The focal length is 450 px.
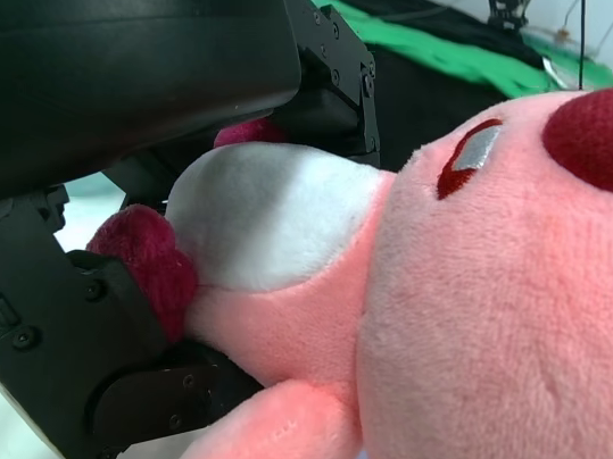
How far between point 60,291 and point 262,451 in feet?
0.150

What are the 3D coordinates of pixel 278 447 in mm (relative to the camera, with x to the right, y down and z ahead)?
(-5, 40, 85)

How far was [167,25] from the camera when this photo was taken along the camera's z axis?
0.066 m

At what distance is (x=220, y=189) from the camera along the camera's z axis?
0.112 m

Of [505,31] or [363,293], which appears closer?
[363,293]

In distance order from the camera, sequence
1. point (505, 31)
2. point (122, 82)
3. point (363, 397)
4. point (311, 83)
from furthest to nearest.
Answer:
point (505, 31) → point (311, 83) → point (363, 397) → point (122, 82)

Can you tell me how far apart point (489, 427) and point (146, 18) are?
7.8 centimetres

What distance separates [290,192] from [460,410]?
5.8 cm

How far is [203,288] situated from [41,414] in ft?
0.133

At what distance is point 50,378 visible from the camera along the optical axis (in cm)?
7.5

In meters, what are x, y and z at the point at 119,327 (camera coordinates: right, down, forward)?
(-0.035, 0.018, 0.084)

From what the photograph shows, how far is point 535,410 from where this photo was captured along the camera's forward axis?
6.4 cm

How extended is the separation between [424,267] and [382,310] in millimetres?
12

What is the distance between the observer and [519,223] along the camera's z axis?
0.074 metres

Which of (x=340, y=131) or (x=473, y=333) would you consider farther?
(x=340, y=131)

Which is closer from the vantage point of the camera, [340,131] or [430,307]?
[430,307]

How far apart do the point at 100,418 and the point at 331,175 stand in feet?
0.225

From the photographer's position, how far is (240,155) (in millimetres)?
115

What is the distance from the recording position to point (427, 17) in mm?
868

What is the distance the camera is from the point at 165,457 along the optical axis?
20.7cm

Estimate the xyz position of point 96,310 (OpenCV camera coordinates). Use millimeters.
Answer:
(-37, 14, 81)

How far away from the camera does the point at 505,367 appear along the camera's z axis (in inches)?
2.68

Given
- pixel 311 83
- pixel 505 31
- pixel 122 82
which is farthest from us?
pixel 505 31
